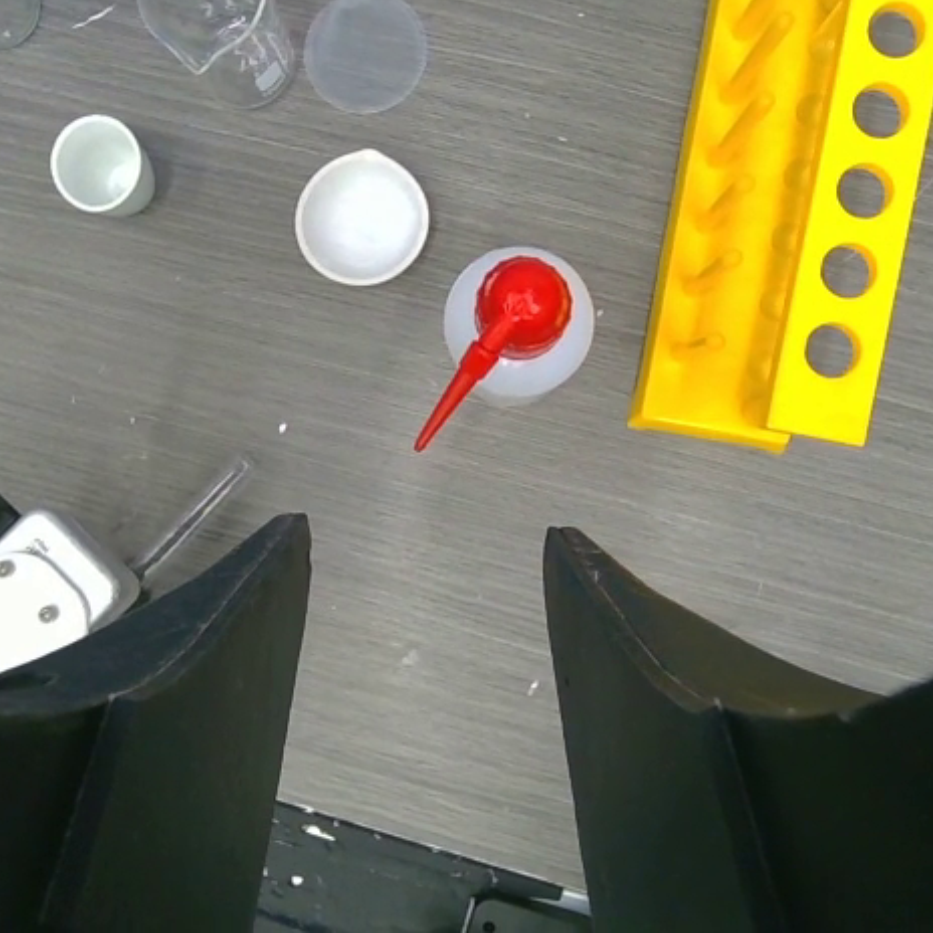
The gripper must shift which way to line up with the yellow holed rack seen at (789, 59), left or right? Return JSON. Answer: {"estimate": "right"}
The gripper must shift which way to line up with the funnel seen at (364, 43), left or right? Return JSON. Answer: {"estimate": "left"}
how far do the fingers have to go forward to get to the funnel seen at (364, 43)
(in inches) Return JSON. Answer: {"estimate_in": 13.3}
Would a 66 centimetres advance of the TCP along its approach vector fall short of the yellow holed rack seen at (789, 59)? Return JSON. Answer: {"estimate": false}
